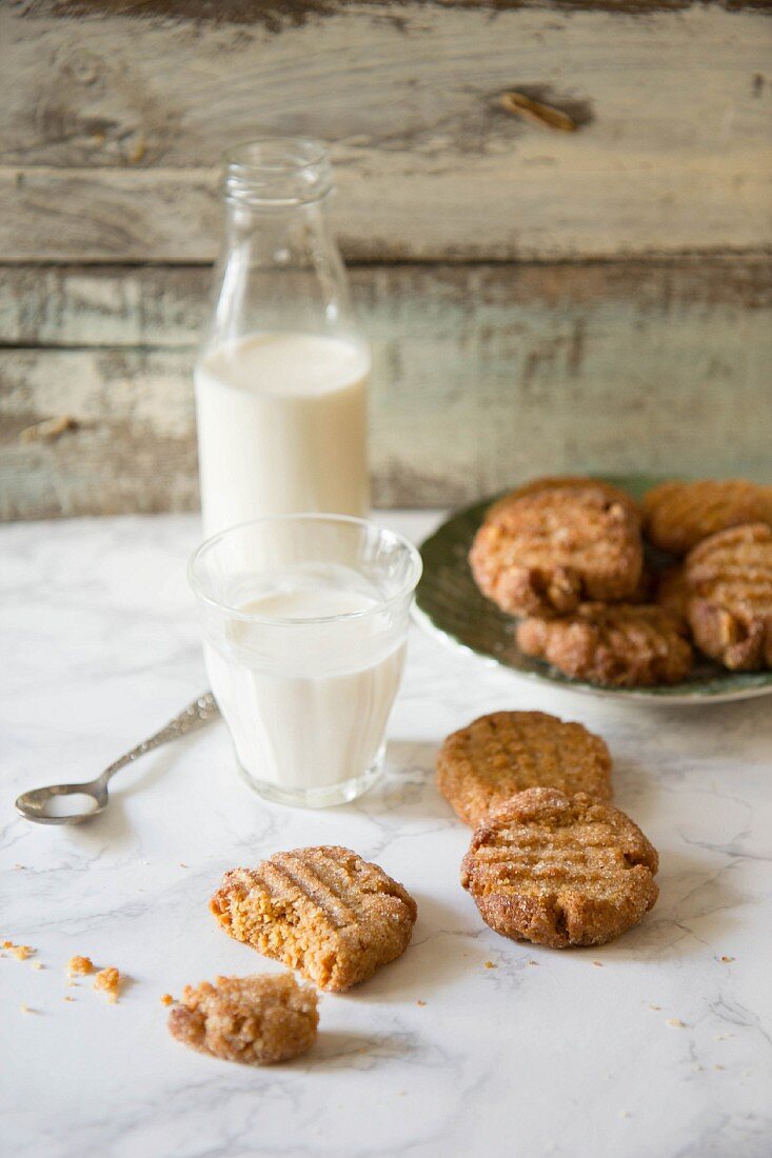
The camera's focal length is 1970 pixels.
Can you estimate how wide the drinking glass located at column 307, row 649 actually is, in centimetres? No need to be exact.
That'd be about 7 centimetres.

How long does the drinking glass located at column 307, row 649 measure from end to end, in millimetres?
Estimated 110 millimetres.

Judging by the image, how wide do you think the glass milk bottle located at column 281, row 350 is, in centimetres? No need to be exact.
7 centimetres

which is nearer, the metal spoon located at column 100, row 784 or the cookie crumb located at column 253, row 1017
It looks like the cookie crumb is nearer.

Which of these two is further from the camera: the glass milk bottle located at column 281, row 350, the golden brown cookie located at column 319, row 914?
That would be the glass milk bottle.

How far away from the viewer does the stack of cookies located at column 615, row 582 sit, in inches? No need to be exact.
Looks like 31 inches.

